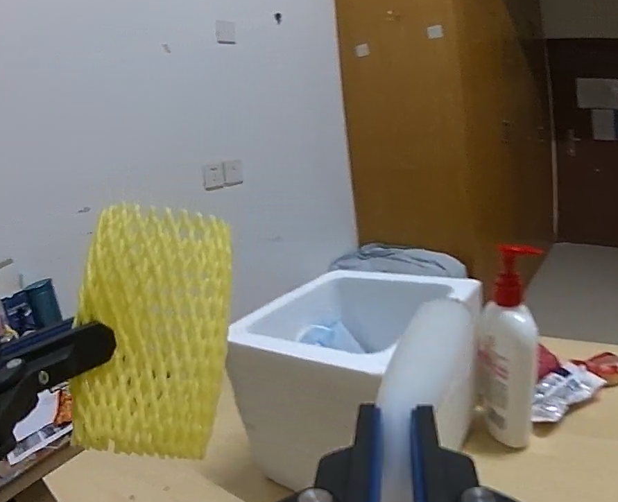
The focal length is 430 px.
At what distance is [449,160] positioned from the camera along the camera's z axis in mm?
1694

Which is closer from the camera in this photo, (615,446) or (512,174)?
(615,446)

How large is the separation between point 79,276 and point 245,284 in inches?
25.42

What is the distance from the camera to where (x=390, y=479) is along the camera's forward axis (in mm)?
113

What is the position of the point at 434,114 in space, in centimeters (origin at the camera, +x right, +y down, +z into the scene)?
(50.5, -59.3, 168.4)

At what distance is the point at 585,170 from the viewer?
131.84 inches

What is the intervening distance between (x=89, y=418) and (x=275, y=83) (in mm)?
1633

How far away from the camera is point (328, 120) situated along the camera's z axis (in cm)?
188.0

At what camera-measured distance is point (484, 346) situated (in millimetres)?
361

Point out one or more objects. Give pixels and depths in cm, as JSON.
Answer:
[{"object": "flat white foam sheet", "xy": [428, 384], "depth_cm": 12.9}]

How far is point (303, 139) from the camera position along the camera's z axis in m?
1.758

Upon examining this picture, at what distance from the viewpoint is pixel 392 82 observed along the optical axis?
5.807ft

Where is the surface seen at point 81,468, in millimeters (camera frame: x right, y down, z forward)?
(-304, 254, 432)

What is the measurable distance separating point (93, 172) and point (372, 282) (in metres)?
0.990

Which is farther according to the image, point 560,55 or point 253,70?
point 560,55

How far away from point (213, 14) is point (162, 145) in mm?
537

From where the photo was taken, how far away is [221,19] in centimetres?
137.5

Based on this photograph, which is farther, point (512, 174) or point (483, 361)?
point (512, 174)
